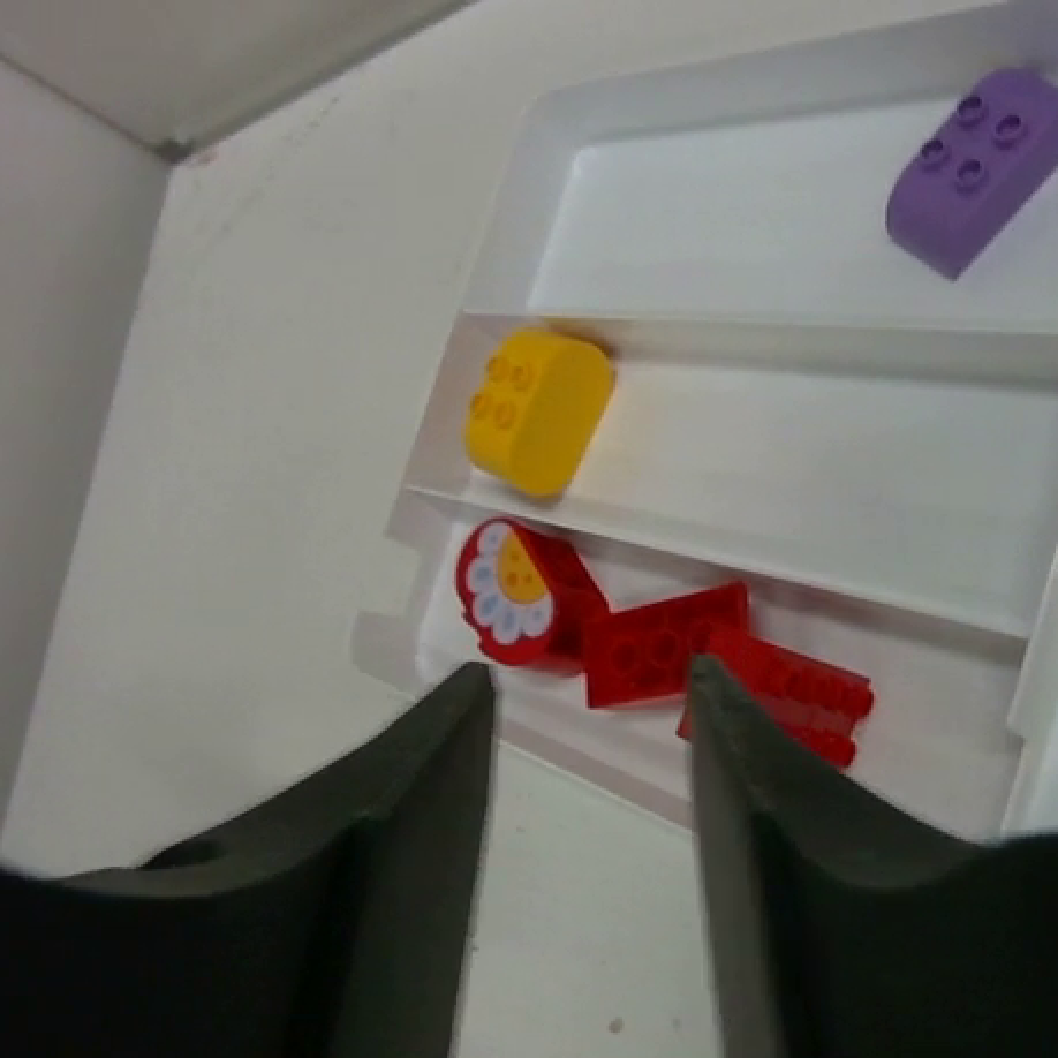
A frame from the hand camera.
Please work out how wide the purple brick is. 0.034 meters
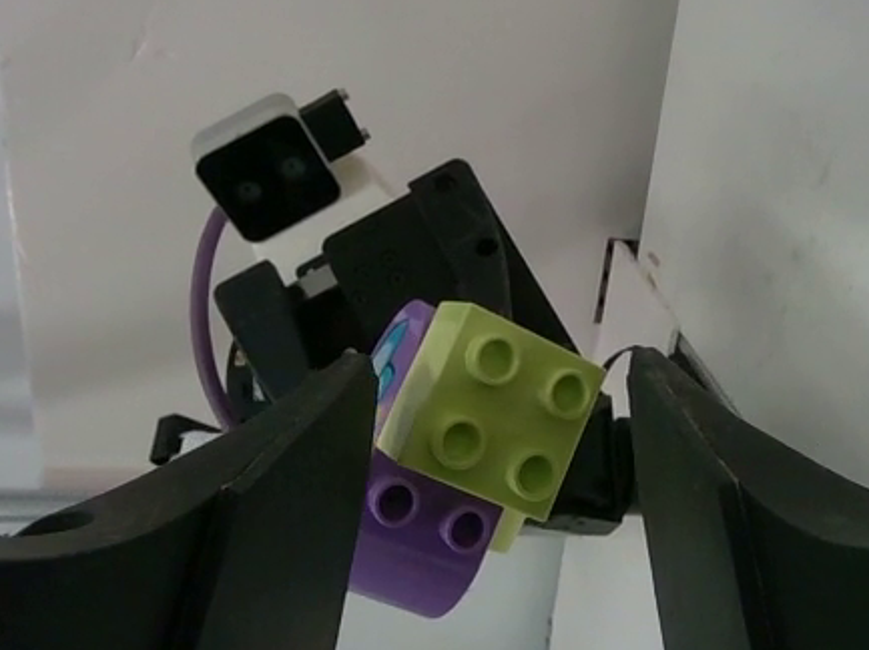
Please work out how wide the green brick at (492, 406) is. 0.035 meters
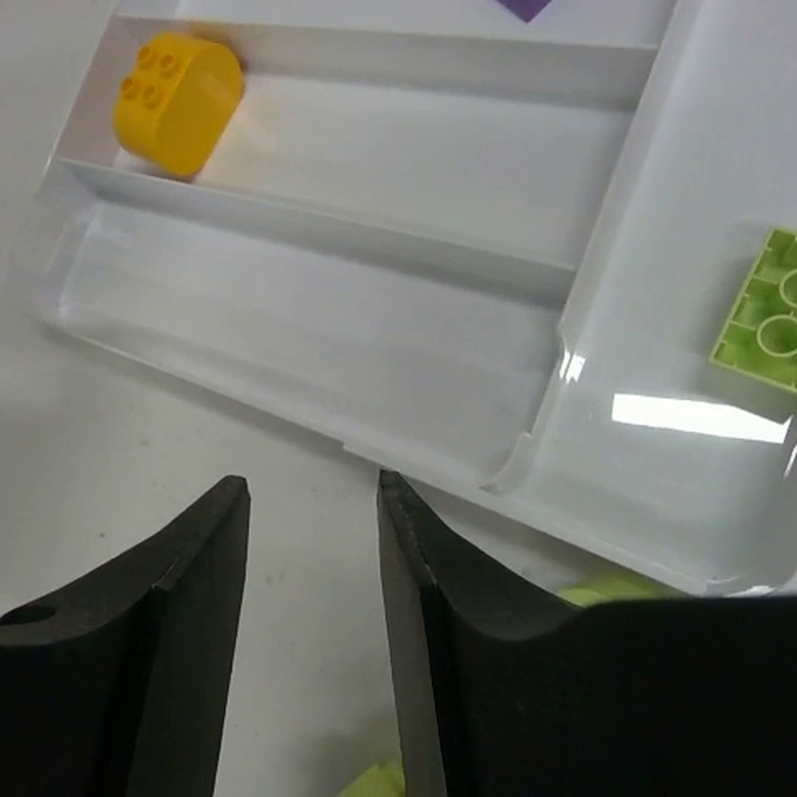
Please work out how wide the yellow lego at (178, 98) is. 0.047 meters
